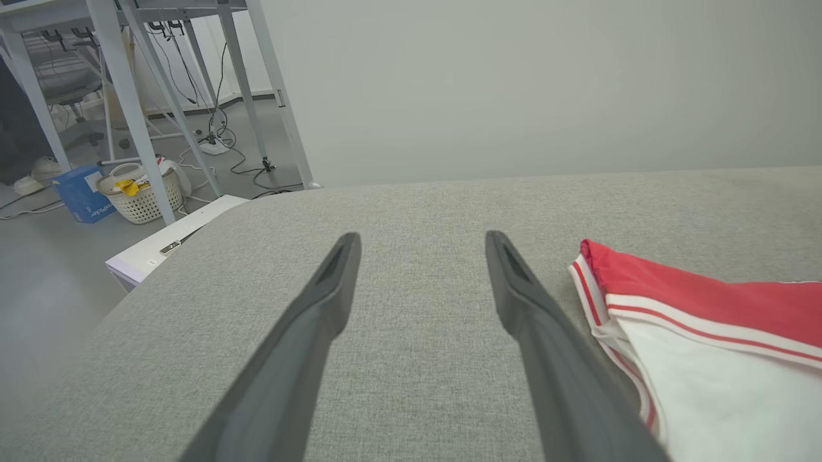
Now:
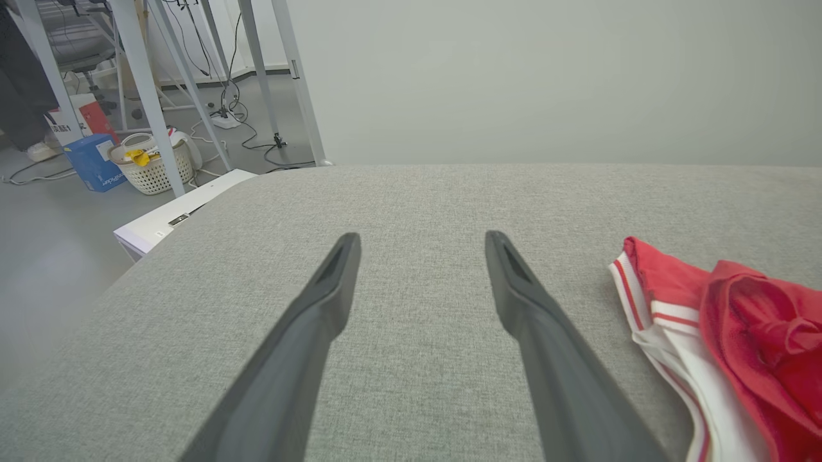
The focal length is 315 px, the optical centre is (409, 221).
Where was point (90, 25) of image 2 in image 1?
[77, 59]
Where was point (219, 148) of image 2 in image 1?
[208, 174]
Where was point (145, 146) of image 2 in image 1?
[134, 176]
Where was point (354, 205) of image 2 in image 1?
[339, 224]
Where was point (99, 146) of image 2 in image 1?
[87, 178]
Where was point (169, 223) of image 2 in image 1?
[161, 251]
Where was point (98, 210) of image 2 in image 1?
[87, 241]
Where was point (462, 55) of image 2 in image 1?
[437, 80]
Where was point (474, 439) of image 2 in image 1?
[449, 430]
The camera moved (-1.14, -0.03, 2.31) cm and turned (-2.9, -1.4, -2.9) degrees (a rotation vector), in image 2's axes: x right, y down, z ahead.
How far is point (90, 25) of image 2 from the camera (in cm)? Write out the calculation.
In image 1: (77, 59)
Lens distortion: too large to triangulate
Depth by eye ≈ 181.6 cm
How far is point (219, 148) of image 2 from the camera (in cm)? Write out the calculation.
In image 1: (208, 174)
Lens distortion: small
With the camera's turn undone = (208, 174) rotated by (2.9, 1.4, 2.9) degrees = (220, 149)
Shift in x = 220 - 219 = 1 px, too small to triangulate
Depth by eye ≈ 120.4 cm
